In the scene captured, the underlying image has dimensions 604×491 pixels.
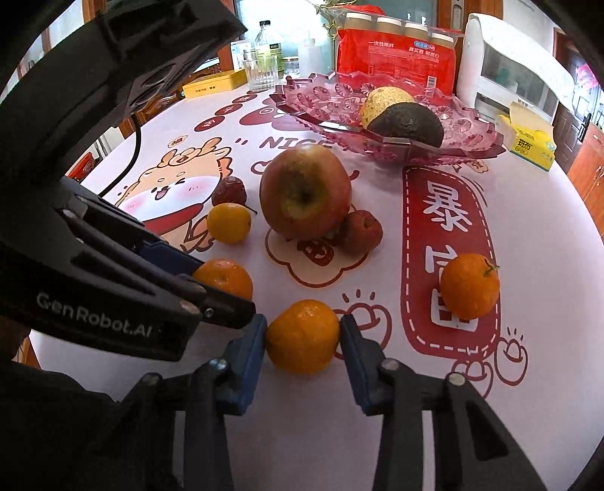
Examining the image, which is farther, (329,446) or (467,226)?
(467,226)

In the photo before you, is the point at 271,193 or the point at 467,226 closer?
the point at 271,193

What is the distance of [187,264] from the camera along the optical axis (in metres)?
0.136

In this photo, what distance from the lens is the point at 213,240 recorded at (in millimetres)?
185

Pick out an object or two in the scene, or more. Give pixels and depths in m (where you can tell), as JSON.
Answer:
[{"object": "pink glass dish", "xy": [313, 98]}, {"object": "stem", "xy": [490, 267], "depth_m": 0.110}]

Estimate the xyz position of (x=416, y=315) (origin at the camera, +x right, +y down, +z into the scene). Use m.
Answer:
(0.077, 0.037, 0.139)

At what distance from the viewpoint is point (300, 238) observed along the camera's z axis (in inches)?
5.93

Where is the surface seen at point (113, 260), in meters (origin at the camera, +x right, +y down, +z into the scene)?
(-0.062, 0.000, 0.057)

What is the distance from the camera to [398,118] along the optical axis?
15.4 cm

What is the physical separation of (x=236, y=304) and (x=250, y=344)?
0.092ft

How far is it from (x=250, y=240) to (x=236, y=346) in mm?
106

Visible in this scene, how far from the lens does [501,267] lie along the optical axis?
0.151 metres

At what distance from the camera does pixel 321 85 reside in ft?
0.874

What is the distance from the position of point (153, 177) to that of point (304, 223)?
260 millimetres

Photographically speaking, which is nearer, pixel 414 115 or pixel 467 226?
pixel 414 115

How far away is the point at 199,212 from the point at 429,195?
8.99 inches

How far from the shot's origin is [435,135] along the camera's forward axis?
14.6cm

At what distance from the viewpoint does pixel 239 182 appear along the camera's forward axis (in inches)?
7.32
